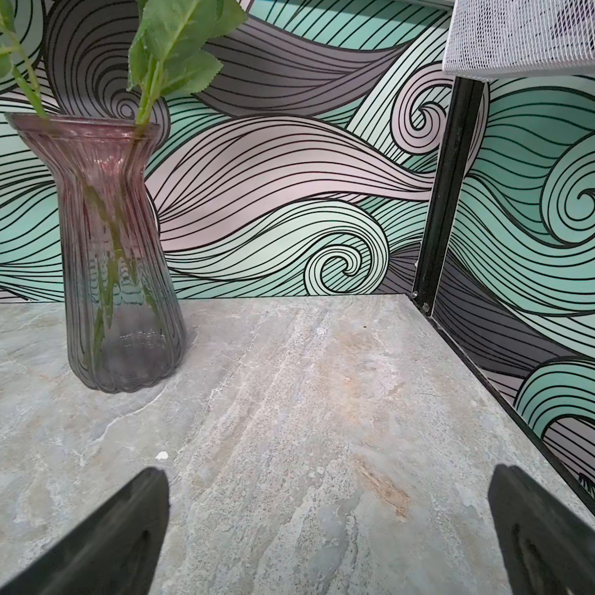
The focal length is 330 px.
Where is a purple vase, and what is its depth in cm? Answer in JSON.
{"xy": [123, 313], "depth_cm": 29.1}
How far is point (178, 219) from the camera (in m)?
0.478
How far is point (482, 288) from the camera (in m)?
0.453
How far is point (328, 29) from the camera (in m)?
0.424
